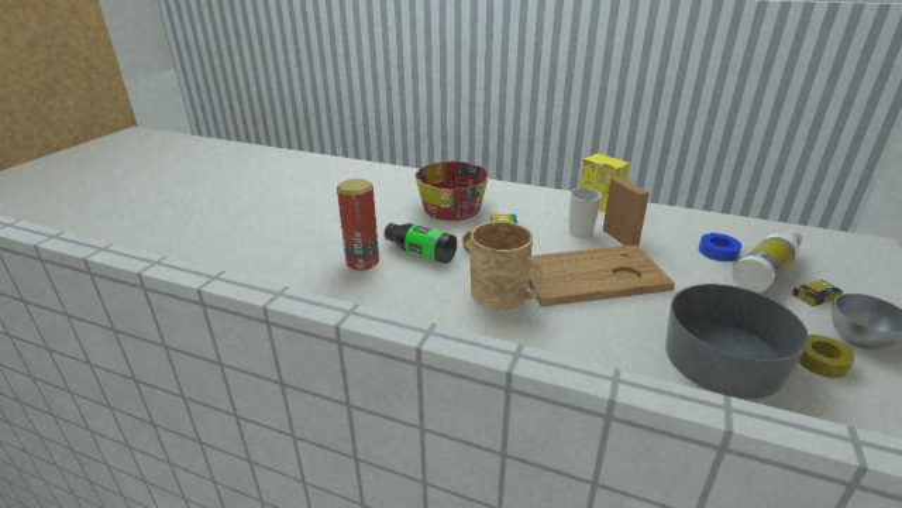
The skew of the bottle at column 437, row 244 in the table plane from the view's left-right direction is 31 deg.
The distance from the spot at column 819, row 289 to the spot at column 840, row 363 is 7 inches.
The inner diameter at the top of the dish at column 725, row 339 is 6 inches.
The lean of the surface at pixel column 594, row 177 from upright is 0 deg.
